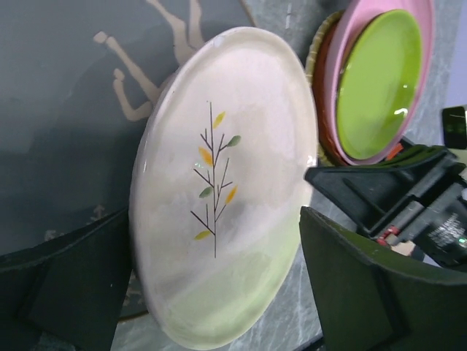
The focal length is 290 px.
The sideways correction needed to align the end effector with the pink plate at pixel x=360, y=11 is 12 centimeters right.
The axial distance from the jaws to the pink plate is 19 centimeters.
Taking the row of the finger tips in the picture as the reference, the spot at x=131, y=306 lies below it.
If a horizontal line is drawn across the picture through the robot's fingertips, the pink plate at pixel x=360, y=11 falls above it.
